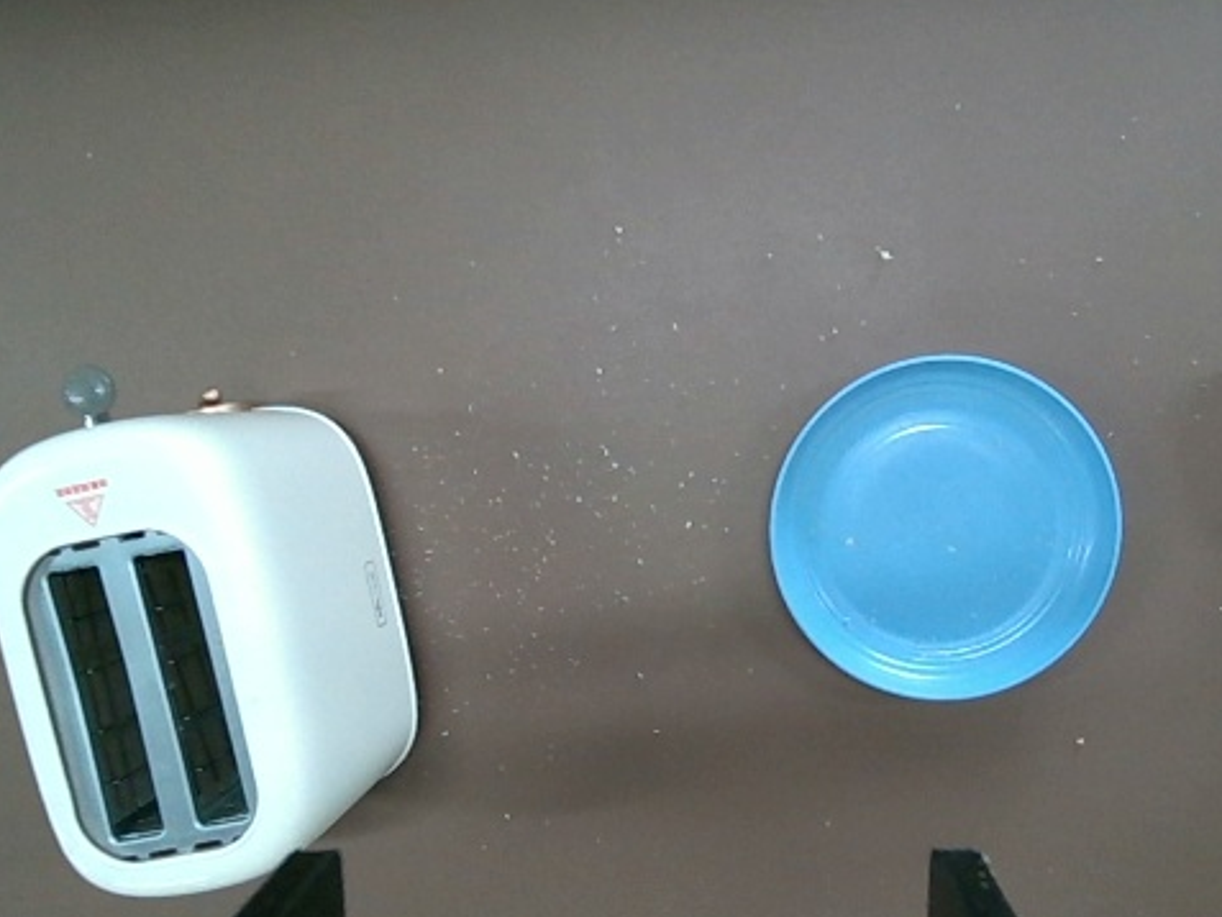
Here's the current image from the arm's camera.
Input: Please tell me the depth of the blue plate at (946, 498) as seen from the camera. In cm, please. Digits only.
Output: 57.8
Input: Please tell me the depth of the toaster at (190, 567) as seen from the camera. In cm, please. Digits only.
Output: 44.0
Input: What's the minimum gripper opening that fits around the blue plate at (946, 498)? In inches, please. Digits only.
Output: 7.8
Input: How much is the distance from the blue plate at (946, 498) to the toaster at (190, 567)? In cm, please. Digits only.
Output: 39.6
